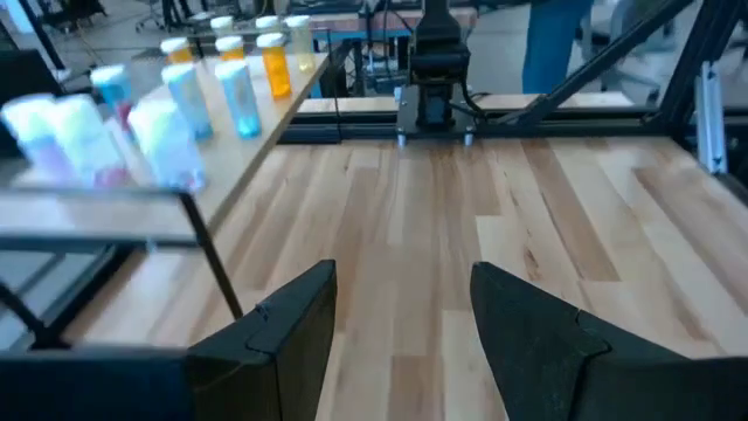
From the end effector fingertips to the pale yellow bottle near (297, 22) it is 44 centimetres.
